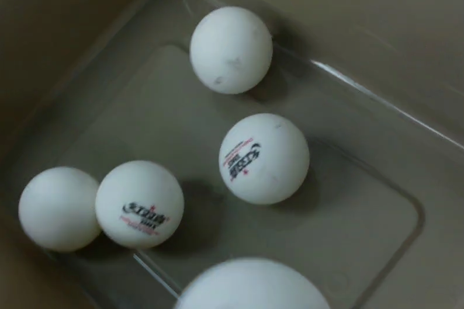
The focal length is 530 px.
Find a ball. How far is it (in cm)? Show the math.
Pixel: (231, 38)
Edge pixels: (189, 50), (272, 50)
Span in pixels = 272 - 189 = 83 px
True span ≈ 4.0 cm
Distance = focal length * true span / span in pixels = 530 * 4.0 / 83 = 25.5 cm
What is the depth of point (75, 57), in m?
0.306
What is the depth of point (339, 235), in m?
0.237
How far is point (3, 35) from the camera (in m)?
0.275
